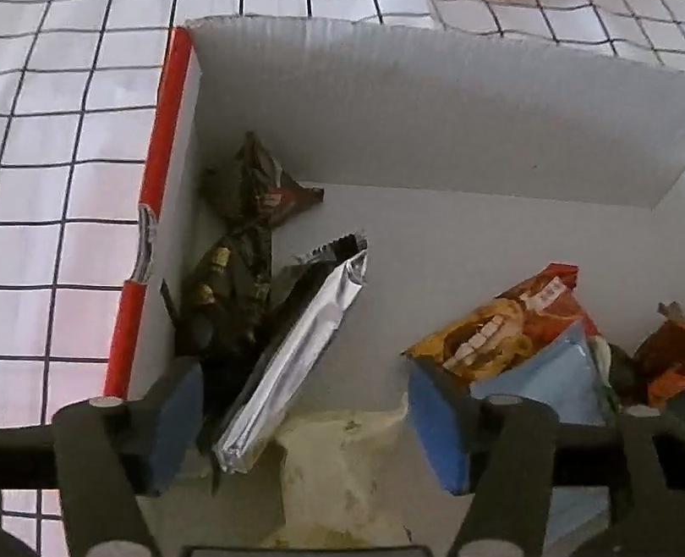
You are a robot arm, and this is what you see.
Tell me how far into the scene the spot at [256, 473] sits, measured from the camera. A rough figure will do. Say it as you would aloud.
ten inches
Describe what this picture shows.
Dark gripper fingers with blue pads reach over an open cardboard box holding several packets and wrappers in dark, silver, cream, orange and blue colours.
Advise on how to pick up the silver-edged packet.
Grip it gently across its narrow width and lift it slowly so the wrapper doesn't tear.
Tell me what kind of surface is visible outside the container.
It is a white surface with a dark grid pattern, which looks like a checked cloth.
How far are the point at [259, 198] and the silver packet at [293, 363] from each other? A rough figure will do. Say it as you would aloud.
three inches
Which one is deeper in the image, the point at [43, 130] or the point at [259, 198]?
the point at [43, 130]
